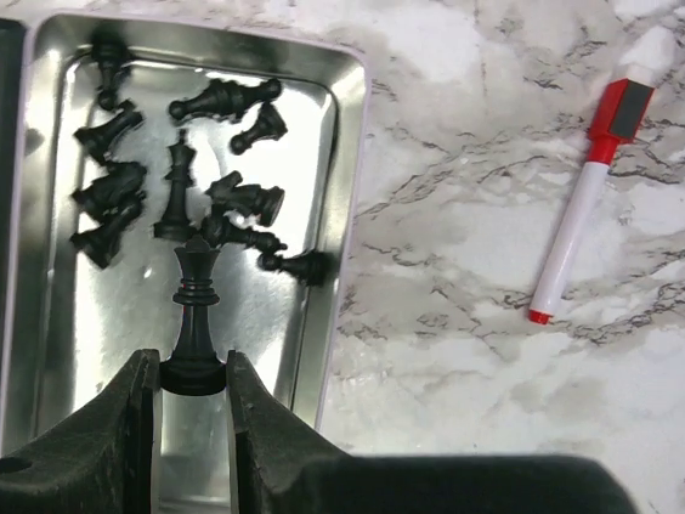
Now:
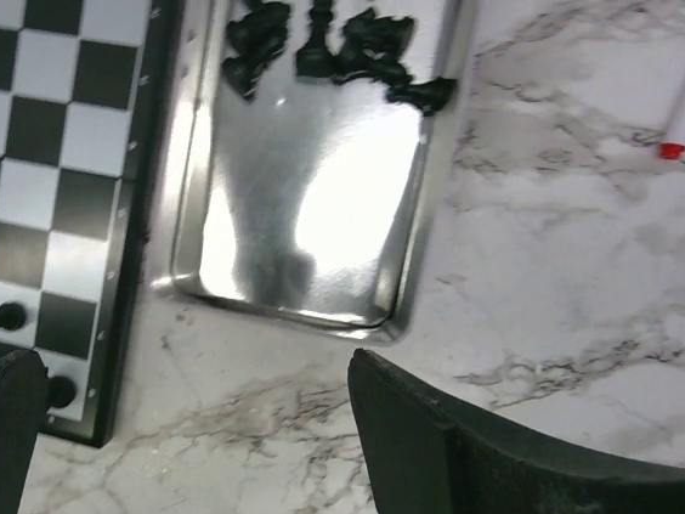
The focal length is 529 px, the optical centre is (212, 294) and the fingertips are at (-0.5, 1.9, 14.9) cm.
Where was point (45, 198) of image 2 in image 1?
out of view
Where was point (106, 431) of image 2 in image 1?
out of view
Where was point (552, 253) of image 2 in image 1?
[434, 416]
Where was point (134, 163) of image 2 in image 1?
out of view
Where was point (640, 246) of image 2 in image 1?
[515, 404]
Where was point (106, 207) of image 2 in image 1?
out of view
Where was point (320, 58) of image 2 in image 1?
[180, 235]
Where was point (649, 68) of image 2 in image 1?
[516, 232]
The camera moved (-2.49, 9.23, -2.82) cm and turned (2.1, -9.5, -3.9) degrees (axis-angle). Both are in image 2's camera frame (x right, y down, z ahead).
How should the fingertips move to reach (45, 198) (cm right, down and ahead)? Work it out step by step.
Same point in image 1: out of view, so can't triangulate
Depth by eye ≈ 27.0 cm
Right of the camera = (x - centre x) × depth / focal length = (45 - 212) × 27.0 / 529 = -8.5 cm
Down from the camera = (y - centre y) × depth / focal length = (198 - 294) × 27.0 / 529 = -4.9 cm
Offset = (right, down, depth) - fingertips = (-8.5, -4.9, 27.0) - (-0.5, 1.9, 14.9) = (-8.0, -6.8, 12.1) cm
If I closed now, would that point be between the fingertips? no
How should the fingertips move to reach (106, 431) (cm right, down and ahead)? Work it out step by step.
Same point in image 1: out of view, so can't triangulate
Depth by eye ≈ 28.2 cm
Right of the camera = (x - centre x) × depth / focal length = (106 - 212) × 28.2 / 529 = -5.7 cm
Down from the camera = (y - centre y) × depth / focal length = (431 - 294) × 28.2 / 529 = 7.3 cm
Offset = (right, down, depth) - fingertips = (-5.7, 7.3, 28.2) - (-0.5, 1.9, 14.9) = (-5.2, 5.4, 13.3) cm
If I closed now, would that point be between the fingertips? no
